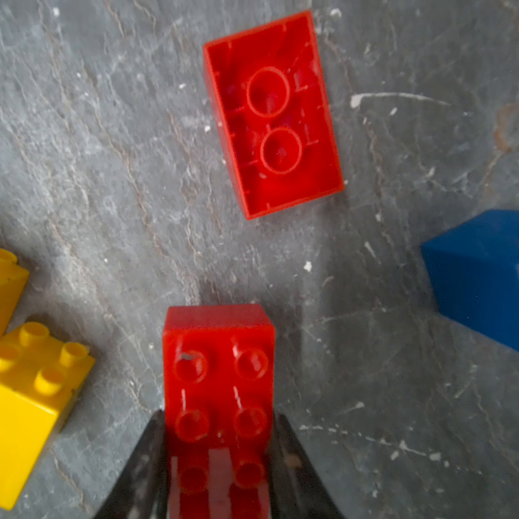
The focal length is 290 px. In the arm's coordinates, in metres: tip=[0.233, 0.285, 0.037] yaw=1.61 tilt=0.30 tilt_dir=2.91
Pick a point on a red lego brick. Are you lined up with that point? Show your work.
Red lego brick: pixel (219, 359)
Going straight down, the gripper lands at: (225, 425)
Gap right in the picture ≈ -0.003 m
Gap up in the picture ≈ 0.027 m
Picture right, in the arm's axes = (cos(yaw), sin(yaw)) = (cos(1.61), sin(1.61)) = (-0.039, 0.999)
Picture up, in the arm's axes = (-sin(yaw), cos(yaw)) = (-0.999, -0.039)
Move = gap right · picture right + gap up · picture up = -0.003 · (-0.039, 0.999) + 0.027 · (-0.999, -0.039) = (-0.027, -0.004) m
Target = tip + move = (0.233, 0.285) + (-0.027, -0.004) = (0.206, 0.281) m
Length of the move = √((-0.027)² + (-0.004)²) = 0.027 m
Lined up (within 0.02 m)? 0.027 ≥ 0.02, so no
